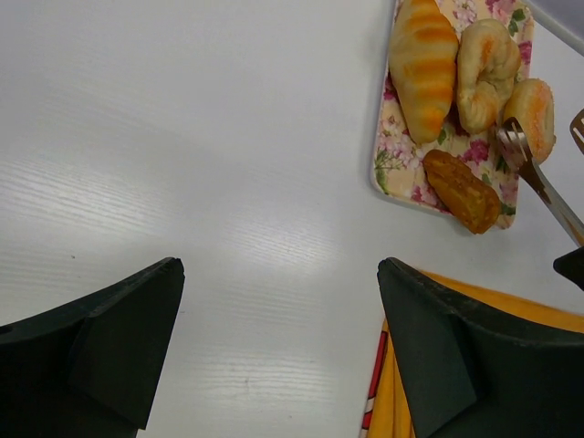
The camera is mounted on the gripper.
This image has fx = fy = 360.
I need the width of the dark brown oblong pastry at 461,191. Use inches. 1.7
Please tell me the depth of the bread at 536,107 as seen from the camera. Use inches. 14.8
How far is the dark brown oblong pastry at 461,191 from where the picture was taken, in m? 0.366
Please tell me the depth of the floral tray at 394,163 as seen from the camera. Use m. 0.371
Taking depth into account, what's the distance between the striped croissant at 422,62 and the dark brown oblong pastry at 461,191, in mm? 133
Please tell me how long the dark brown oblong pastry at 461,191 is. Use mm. 102
